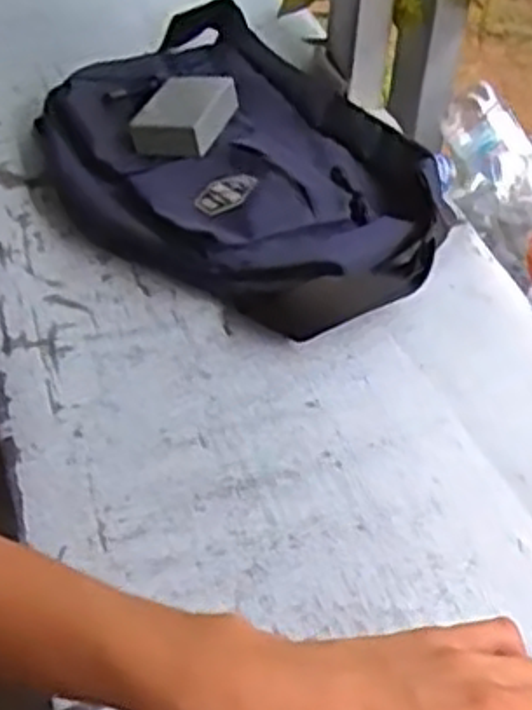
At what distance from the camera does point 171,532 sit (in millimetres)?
612

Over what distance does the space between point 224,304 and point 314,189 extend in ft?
0.402

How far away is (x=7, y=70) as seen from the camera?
1083 millimetres

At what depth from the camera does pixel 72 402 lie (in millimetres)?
695

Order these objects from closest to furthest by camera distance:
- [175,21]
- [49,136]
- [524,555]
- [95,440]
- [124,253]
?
1. [524,555]
2. [95,440]
3. [124,253]
4. [49,136]
5. [175,21]

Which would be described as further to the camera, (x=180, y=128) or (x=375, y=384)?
(x=180, y=128)

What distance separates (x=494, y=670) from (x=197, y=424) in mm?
358

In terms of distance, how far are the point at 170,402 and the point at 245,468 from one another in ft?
0.250

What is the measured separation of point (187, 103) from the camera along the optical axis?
33.73 inches

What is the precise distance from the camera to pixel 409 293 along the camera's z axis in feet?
2.478

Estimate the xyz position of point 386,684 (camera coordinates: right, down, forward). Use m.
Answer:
(0.042, 0.114, 0.328)

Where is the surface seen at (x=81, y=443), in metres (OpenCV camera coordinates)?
(-0.124, 0.061, 0.667)

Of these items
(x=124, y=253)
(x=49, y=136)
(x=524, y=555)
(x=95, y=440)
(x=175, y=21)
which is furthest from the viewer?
(x=175, y=21)

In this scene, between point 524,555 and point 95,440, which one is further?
point 95,440

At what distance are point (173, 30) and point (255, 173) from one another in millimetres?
281

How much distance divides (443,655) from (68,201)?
0.607 meters

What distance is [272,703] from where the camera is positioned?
1.038 ft

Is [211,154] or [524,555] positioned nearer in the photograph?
[524,555]

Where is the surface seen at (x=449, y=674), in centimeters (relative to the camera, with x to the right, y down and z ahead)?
(6.6, 11.5, 34.0)

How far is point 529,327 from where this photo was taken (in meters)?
0.744

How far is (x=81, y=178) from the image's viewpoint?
2.840 feet

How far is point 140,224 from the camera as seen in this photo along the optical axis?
818mm

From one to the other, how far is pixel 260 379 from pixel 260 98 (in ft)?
1.214
